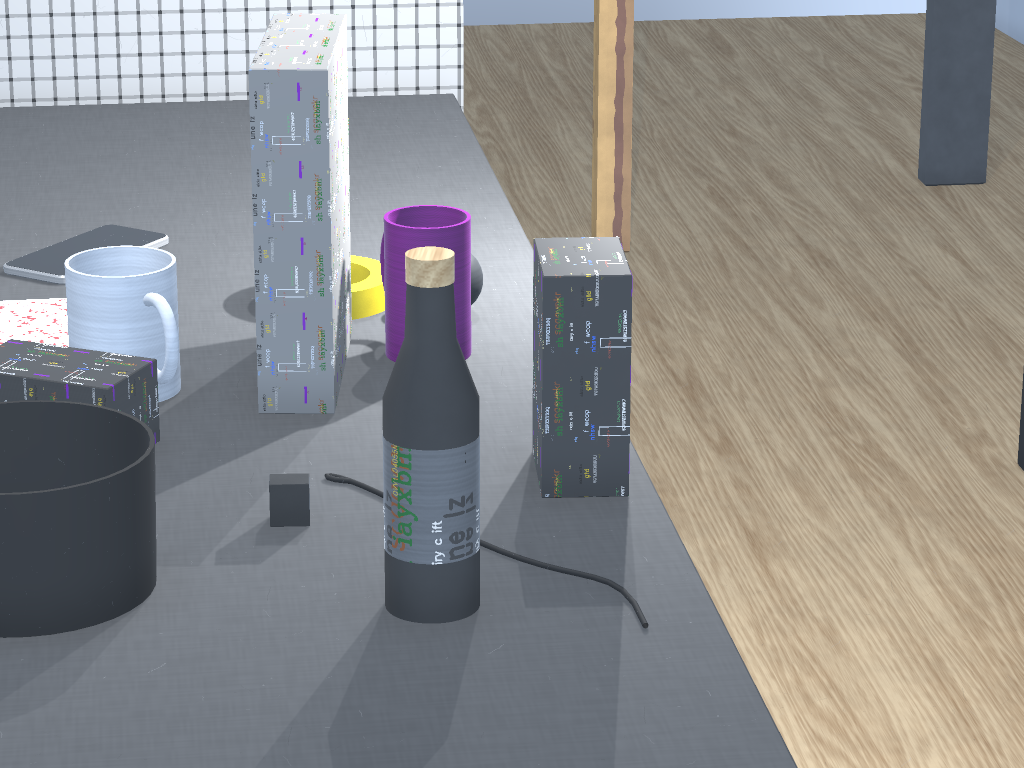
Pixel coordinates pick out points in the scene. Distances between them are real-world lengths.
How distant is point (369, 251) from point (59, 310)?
307 millimetres

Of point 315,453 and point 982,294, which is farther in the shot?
point 982,294

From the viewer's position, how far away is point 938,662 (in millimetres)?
3323

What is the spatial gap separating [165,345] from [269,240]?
0.364 ft

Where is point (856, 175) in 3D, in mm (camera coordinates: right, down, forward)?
(653, -395, 5387)

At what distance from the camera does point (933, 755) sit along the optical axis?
3096mm

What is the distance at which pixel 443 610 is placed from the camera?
176.5 centimetres

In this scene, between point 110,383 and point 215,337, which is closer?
point 110,383

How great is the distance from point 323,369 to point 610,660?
0.481 meters

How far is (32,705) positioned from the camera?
1.656 metres

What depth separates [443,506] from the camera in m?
1.742

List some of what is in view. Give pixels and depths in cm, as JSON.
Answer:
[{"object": "bottle", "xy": [431, 456], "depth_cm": 173.0}, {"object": "phone", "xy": [56, 254], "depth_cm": 249.1}]

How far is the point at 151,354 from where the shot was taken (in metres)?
2.131

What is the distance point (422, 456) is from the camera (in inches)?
68.13

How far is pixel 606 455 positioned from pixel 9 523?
0.443 m

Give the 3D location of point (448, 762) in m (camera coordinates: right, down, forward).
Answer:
(-0.036, 0.212, 1.588)

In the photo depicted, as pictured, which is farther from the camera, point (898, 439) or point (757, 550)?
point (898, 439)

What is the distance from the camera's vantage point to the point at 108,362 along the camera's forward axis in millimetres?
2038
